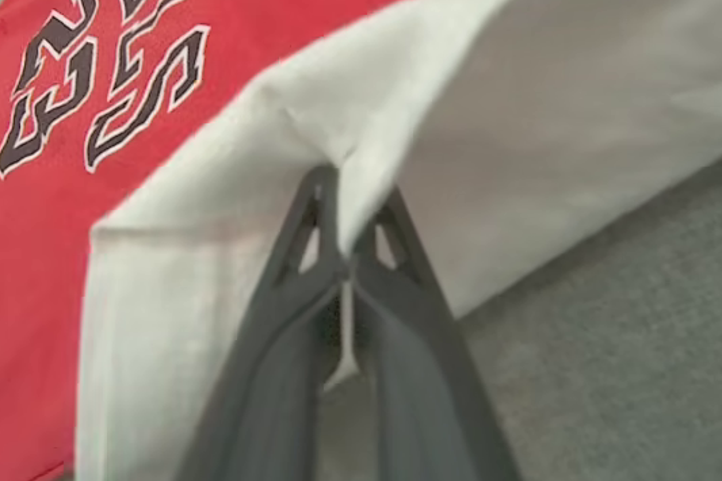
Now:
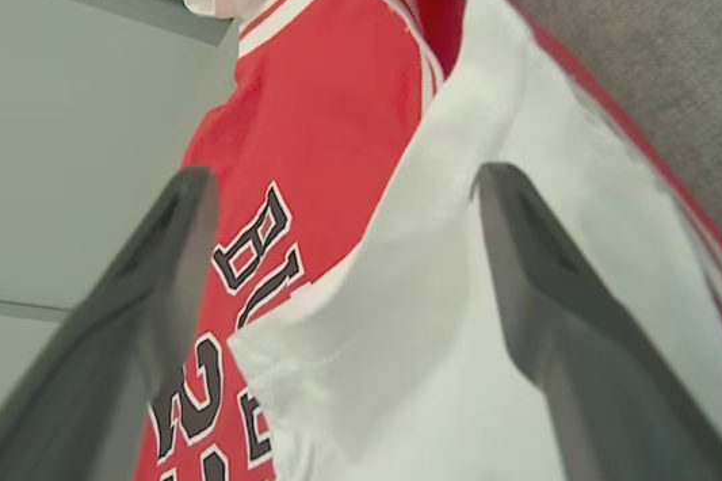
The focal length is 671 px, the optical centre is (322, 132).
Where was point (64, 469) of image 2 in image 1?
on the gripper
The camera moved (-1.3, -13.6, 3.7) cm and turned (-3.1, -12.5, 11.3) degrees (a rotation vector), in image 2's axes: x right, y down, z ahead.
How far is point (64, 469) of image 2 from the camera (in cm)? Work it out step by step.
Match in image 1: it moves with the camera, so can't triangulate
Estimated depth ≈ 6.2 cm
